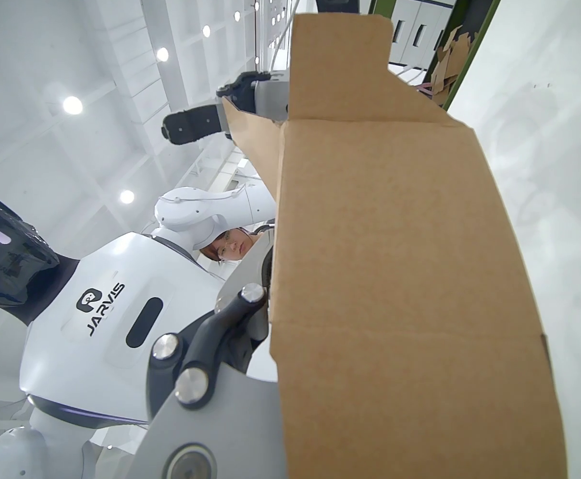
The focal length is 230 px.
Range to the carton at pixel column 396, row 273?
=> I'd estimate 5.8 centimeters.
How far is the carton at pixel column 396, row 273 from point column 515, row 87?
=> Straight line: 40.9 centimeters.
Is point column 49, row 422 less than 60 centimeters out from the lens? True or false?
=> true
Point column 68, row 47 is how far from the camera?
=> Its depth is about 279.9 centimeters.
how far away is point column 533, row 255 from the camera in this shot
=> 23.1 centimeters or so.
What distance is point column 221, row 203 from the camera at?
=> 49.0 centimeters from the camera.
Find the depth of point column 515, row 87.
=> Roughly 27.1 centimeters.
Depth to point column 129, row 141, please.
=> Looks like 400.0 centimeters.
